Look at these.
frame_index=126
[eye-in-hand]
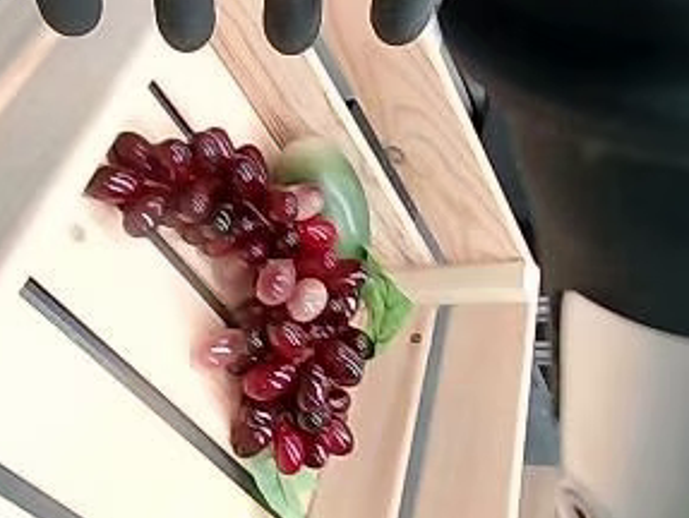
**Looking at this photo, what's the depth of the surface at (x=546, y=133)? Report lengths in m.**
It's roughly 0.067 m from the lens.

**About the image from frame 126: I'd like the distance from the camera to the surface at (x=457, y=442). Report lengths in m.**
The depth is 0.500 m.

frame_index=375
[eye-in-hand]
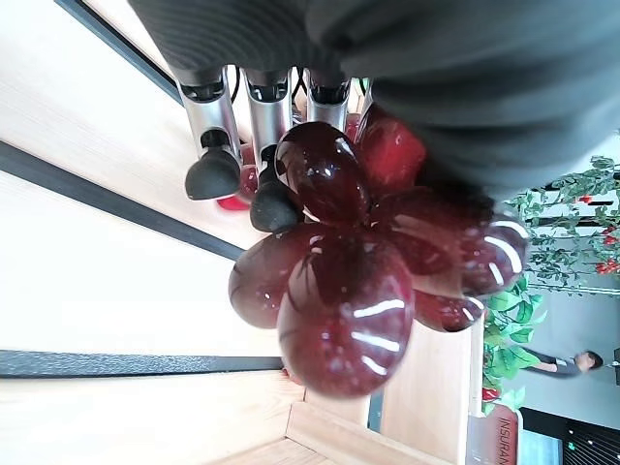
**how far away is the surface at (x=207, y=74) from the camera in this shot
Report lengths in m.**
That's 0.092 m.

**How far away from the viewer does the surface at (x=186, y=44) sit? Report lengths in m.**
Roughly 0.065 m from the viewpoint.

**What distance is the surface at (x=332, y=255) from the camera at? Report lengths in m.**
Roughly 0.071 m.

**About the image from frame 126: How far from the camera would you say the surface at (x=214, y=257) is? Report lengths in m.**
Depth: 0.426 m.

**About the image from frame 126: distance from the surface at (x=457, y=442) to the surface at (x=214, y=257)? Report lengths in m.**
I'd say 0.205 m.

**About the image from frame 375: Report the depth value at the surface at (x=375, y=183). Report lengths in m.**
Around 0.084 m.

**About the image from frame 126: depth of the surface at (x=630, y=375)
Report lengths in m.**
Depth: 0.078 m.

